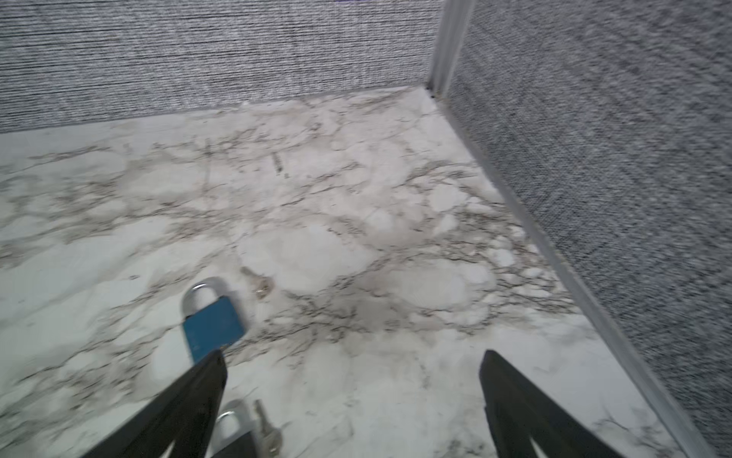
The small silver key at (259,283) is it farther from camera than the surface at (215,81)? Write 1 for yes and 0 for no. 0
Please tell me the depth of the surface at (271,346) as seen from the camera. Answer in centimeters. 23.7 centimeters
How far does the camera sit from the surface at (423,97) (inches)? 19.1 inches
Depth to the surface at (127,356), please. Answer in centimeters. 22.9 centimeters
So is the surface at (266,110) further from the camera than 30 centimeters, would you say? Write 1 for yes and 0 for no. 1
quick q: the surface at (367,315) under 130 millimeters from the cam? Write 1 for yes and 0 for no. 0
